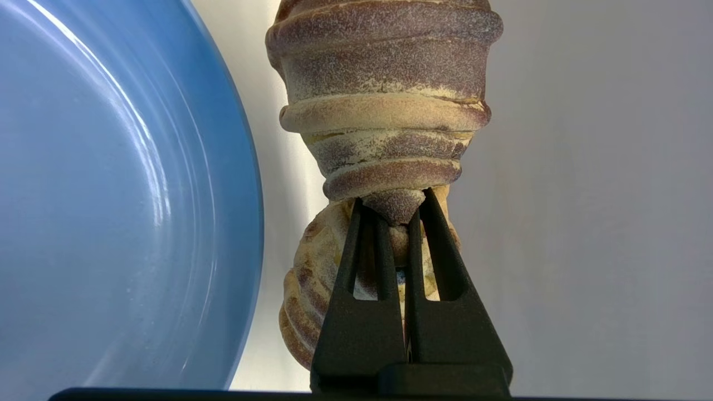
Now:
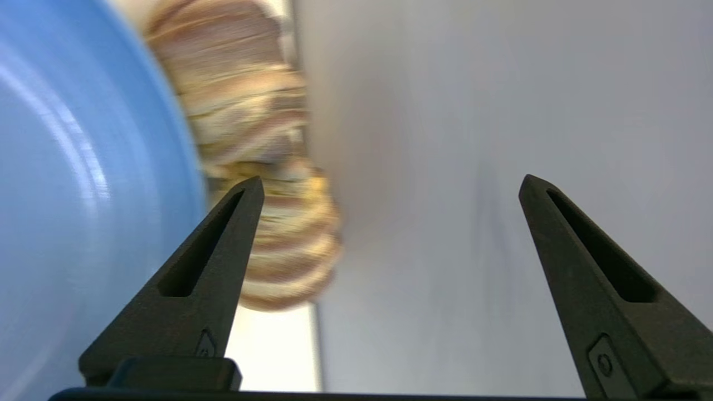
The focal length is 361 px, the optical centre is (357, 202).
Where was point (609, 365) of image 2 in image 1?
on the gripper
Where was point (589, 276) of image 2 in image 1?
on the gripper
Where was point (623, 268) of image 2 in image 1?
on the gripper
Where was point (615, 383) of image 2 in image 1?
on the gripper
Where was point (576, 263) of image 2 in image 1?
on the gripper
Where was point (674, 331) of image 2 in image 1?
on the gripper
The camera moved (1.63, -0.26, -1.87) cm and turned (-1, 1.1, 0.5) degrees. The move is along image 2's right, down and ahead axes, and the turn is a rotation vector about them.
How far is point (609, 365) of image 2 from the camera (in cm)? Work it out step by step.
Same point in image 1: it moves with the camera, so can't triangulate
Estimated depth: about 8.3 cm
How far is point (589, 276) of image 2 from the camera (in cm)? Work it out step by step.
Same point in image 1: it moves with the camera, so can't triangulate
Estimated depth: about 9.0 cm
